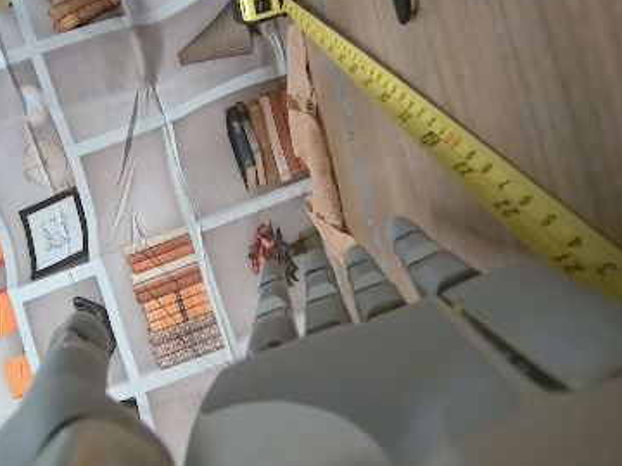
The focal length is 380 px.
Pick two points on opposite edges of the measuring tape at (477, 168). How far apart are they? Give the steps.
True size ~ 1.5 cm
Edges: (524, 242), (556, 199)
Size in the image = sqrt((556 - 524)**2 + (242 - 199)**2) = 54 px
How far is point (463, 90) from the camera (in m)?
0.151
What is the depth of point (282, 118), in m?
0.598
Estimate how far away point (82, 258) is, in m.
0.599
